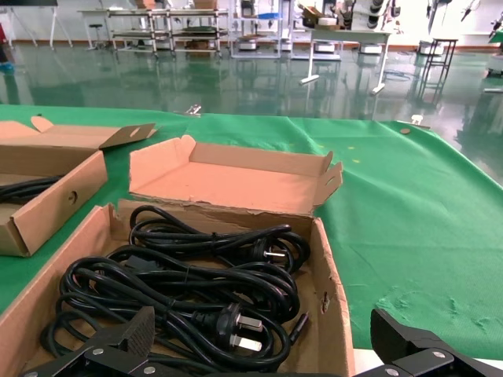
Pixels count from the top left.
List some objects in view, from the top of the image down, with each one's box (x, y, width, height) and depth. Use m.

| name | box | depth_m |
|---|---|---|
| metal shelf cart | [229, 0, 55, 59] | 4.530 |
| metal shelf cart | [288, 1, 55, 60] | 4.597 |
| open cardboard box | [302, 6, 23, 19] | 2.976 |
| metal shelf cart | [168, 9, 61, 48] | 4.537 |
| metal shelf cart | [108, 9, 63, 49] | 4.917 |
| black stool | [89, 24, 16, 25] | 5.200 |
| white folding table | [300, 29, 91, 65] | 2.914 |
| black stool | [424, 38, 34, 41] | 4.121 |
| open cardboard box | [0, 116, 155, 141] | 0.467 |
| open cardboard box | [0, 136, 354, 241] | 0.433 |
| black power cable | [0, 176, 61, 27] | 0.418 |
| black power cable | [41, 206, 269, 169] | 0.251 |

